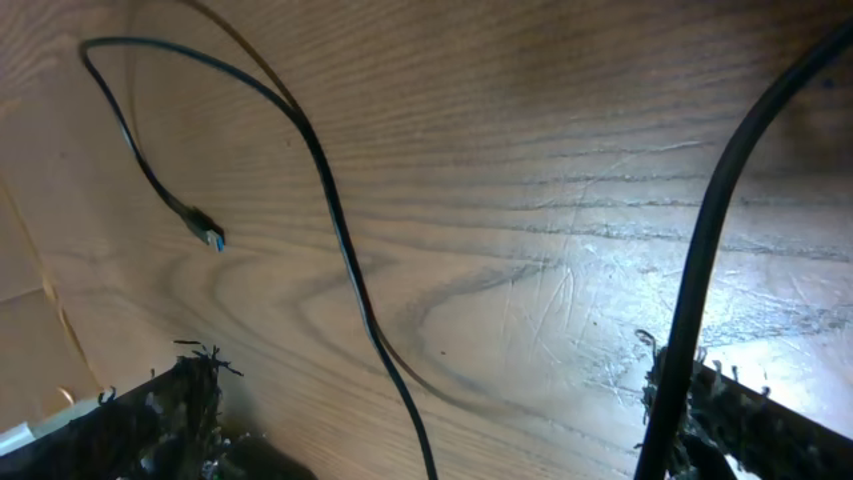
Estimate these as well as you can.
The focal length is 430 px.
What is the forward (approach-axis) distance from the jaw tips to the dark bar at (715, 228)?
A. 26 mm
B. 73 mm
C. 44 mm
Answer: C
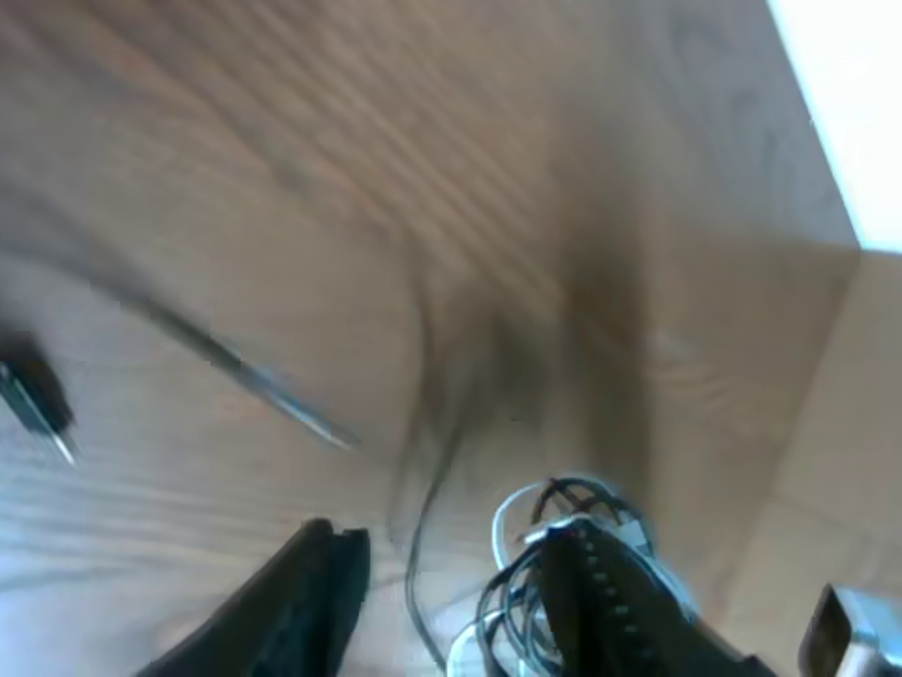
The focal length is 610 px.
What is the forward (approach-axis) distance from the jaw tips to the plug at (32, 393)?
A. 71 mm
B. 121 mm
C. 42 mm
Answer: B
